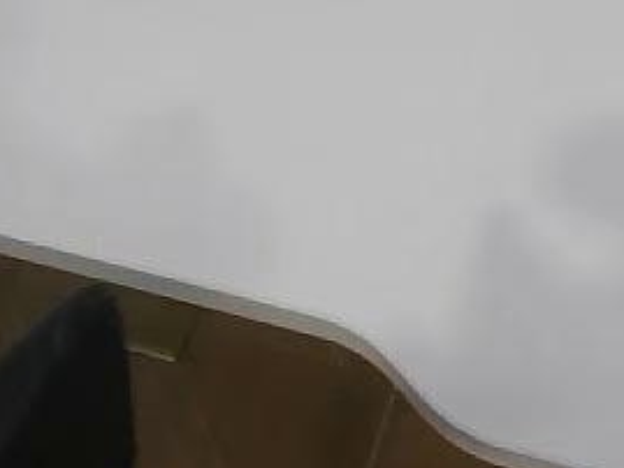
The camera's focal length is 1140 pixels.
i need the depth for the curved cut-out at pixel 409,388
Answer in cm. 36.7cm
Report the depth value at the spot at 434,66. Answer in cm. 42.4cm
which is deeper the spot at 260,316 or the spot at 15,33 the spot at 15,33
What's the depth to the spot at 379,323, in cm? 37.6cm
Quick check: how far is the curved cut-out at pixel 409,388 from the spot at 260,316, in cm? 5.9cm
Depth of the spot at 140,339 from the viewer, in cm? 117.3cm
